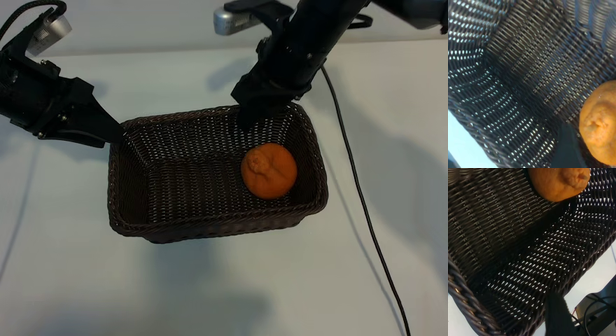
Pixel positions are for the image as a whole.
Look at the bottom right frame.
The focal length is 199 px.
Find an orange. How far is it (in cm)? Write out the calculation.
Pixel: (556, 173)
Edge pixels: (530, 177), (589, 177)
Size in the image = 589 - 530 = 59 px
Physical size ≈ 6.9 cm
Distance from the camera = focal length · physical size / size in the image = 199 · 6.9 / 59 = 23.3 cm
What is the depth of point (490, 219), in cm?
24.4
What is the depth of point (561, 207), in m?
0.309
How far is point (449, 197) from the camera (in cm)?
21.2
